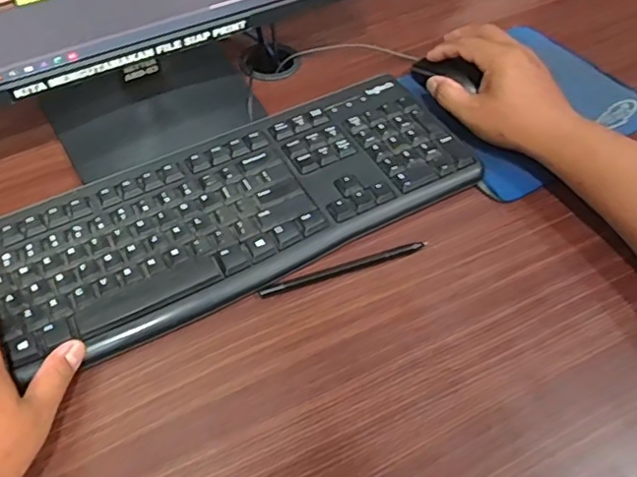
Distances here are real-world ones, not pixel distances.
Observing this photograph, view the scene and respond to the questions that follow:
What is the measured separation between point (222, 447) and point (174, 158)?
0.24 meters

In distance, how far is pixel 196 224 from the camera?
44.8 centimetres

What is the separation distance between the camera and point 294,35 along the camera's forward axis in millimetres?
617

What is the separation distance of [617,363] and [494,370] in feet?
0.28

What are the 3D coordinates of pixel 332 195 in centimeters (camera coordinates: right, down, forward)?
(0.9, -3.7, 47.9)

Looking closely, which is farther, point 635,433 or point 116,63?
point 116,63

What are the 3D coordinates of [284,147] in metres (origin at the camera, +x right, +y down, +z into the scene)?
(-0.032, -0.082, 0.505)

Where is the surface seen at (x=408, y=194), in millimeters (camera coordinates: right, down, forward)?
(72, -38, 489)

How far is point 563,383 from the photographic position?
0.42 m

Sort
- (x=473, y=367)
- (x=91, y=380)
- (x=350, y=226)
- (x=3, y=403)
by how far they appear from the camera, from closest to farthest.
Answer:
1. (x=3, y=403)
2. (x=91, y=380)
3. (x=473, y=367)
4. (x=350, y=226)

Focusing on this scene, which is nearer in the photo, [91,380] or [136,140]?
[91,380]

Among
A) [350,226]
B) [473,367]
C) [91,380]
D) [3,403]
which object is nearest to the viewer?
[3,403]

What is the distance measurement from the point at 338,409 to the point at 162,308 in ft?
0.47

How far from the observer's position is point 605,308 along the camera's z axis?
0.46 meters

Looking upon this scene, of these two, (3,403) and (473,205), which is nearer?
(3,403)

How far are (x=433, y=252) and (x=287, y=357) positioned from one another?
14.7 centimetres

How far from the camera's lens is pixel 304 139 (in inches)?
20.12

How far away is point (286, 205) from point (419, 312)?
0.431 ft

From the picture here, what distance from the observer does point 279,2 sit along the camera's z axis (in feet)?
1.73

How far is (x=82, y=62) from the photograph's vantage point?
0.45 m

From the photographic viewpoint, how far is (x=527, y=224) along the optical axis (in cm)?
49.8

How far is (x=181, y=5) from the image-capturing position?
47.0 cm

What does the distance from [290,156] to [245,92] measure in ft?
0.32
